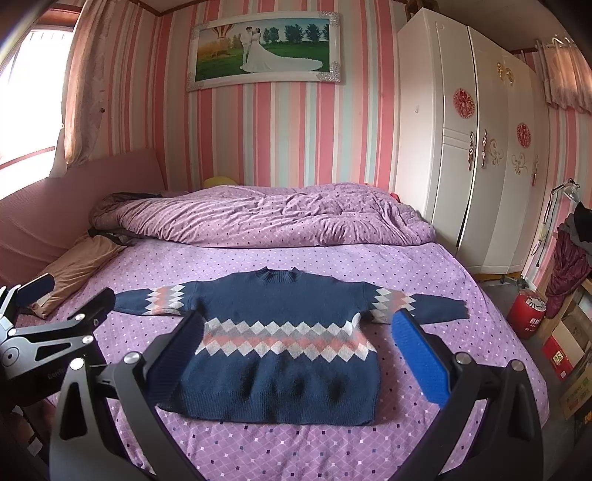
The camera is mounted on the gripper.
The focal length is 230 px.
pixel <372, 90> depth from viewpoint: 153 centimetres
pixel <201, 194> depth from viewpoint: 137 centimetres
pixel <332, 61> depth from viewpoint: 142 centimetres
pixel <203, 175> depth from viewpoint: 192 centimetres
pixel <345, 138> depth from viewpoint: 174 centimetres
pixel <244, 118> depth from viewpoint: 170 centimetres
